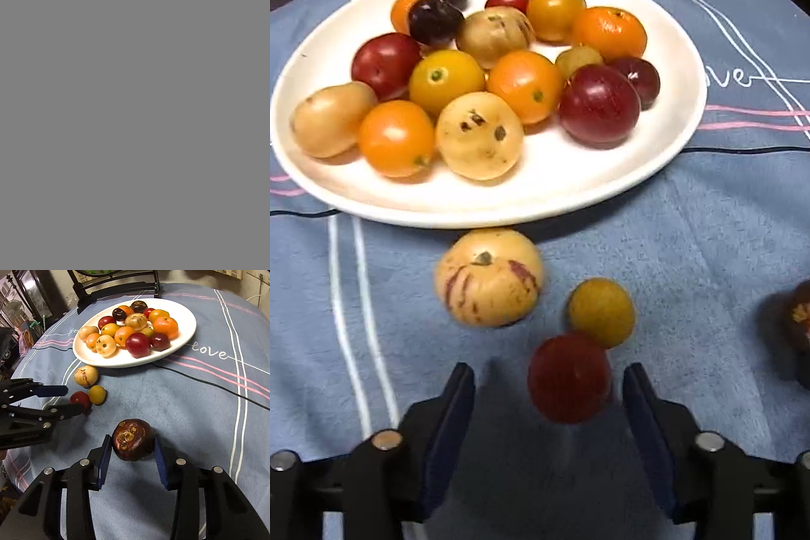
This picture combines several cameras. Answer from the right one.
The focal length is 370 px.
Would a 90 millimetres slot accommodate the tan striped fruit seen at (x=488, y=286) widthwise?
yes

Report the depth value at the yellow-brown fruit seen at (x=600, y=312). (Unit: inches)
That's 5.3 inches.

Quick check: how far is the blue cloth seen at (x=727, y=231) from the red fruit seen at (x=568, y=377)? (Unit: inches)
Roughly 4.4 inches in a straight line.

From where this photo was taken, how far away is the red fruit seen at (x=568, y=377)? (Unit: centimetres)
11.9 centimetres or so.

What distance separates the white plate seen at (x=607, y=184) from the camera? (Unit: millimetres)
The camera is 136 millimetres from the white plate seen at (x=607, y=184).

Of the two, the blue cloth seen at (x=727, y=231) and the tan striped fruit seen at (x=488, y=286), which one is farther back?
The blue cloth is further away.

